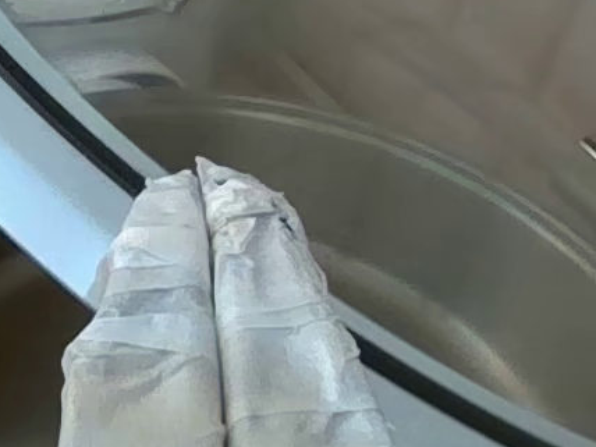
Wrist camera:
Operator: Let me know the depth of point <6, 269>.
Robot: 15.2 in
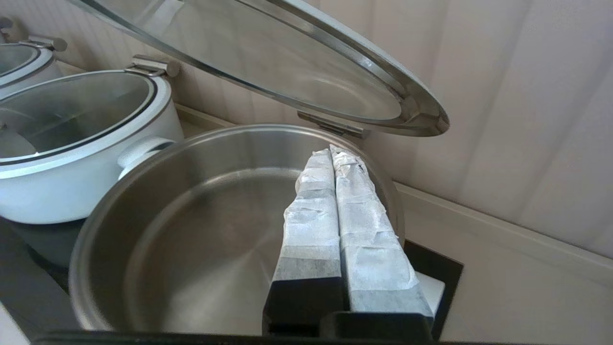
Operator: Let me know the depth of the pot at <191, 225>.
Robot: 16.0 in
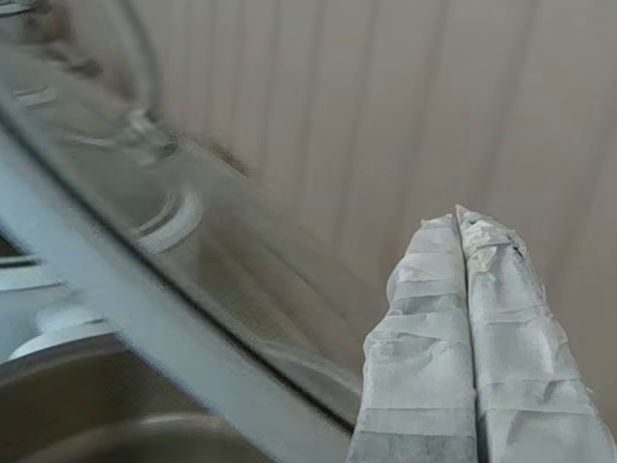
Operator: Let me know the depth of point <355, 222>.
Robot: 21.2 in
